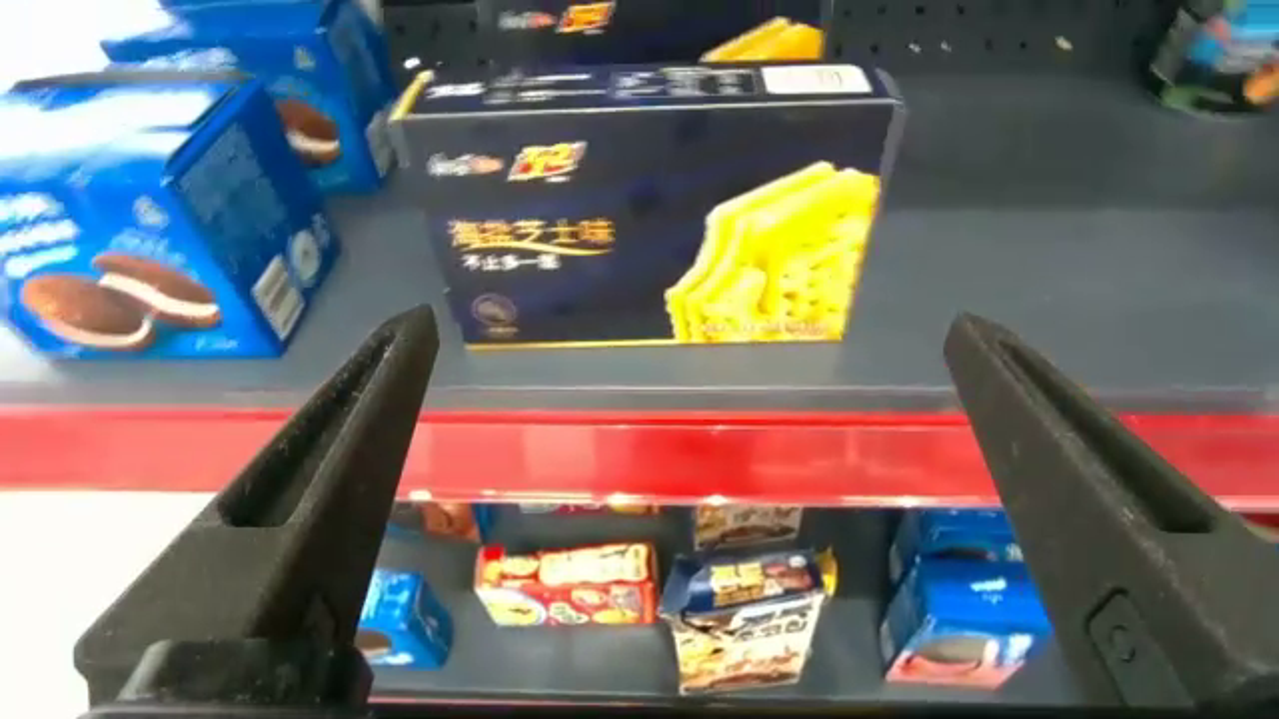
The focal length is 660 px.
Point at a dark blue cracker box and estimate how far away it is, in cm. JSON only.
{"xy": [170, 240], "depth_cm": 23.1}
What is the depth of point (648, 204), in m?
0.224
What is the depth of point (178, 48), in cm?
29.9
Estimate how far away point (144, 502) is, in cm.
28.4
